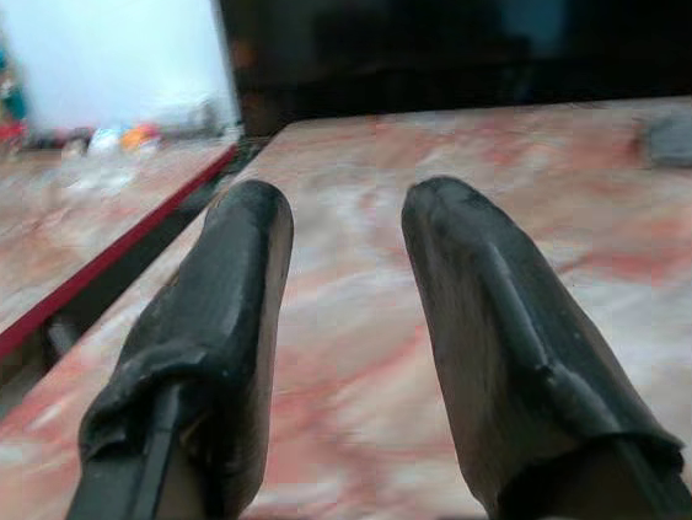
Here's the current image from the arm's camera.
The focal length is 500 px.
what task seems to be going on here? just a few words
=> moving an empty gripper over a table
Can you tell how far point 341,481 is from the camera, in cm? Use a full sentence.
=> The picture puts point 341,481 at a depth of 24.2 cm.
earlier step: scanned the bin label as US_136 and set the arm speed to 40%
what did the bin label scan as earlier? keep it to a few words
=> it scanned as US_136
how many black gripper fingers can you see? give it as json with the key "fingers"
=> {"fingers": 2}
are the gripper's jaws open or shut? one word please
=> open
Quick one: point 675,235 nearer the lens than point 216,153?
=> yes
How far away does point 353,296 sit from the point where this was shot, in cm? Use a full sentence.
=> Seen from the camera, point 353,296 lies at a depth of 37.6 cm.
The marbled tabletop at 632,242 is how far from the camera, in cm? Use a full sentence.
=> From the viewpoint of this photo, the marbled tabletop at 632,242 is 39.8 cm away.
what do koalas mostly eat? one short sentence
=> koalas mostly eat eucalyptus leaves.
